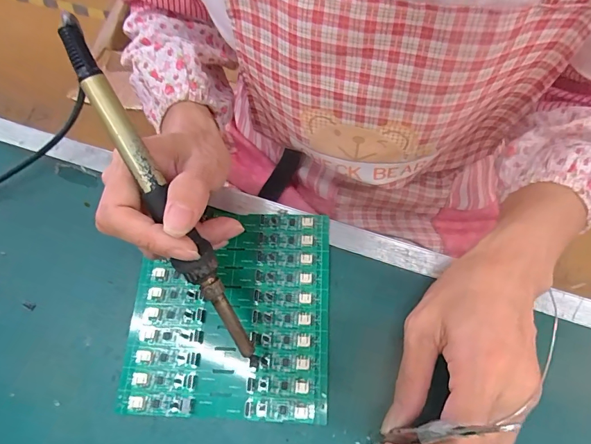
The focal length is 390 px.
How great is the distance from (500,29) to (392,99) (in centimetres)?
7.0

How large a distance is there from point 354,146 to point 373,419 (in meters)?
0.191

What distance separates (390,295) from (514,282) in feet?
0.257

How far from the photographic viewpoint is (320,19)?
23.8cm

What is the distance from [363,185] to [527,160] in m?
0.157

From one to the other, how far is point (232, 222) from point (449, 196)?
0.257 metres

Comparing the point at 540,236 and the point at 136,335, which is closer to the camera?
the point at 540,236

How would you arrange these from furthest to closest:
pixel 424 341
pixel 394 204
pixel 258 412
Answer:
pixel 394 204
pixel 258 412
pixel 424 341

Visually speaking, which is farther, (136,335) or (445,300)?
(136,335)

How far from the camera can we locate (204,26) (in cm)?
35.3

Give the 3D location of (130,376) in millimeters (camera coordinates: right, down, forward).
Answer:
(-109, 101, 259)

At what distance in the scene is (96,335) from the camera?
10.71 inches

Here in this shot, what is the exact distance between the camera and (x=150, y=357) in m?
0.261

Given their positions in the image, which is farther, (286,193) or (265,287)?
(286,193)

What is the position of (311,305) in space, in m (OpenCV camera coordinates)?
(0.011, 0.057, 0.269)

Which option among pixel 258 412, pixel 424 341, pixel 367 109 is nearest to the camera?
pixel 424 341

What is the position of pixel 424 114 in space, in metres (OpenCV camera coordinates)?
(0.087, -0.072, 0.266)

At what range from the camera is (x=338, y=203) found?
421mm

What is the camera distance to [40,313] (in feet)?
0.922

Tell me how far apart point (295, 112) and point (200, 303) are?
0.511 ft

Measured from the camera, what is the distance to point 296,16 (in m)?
0.241

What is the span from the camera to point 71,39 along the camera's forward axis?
18.9 cm

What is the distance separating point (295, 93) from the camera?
0.283 m
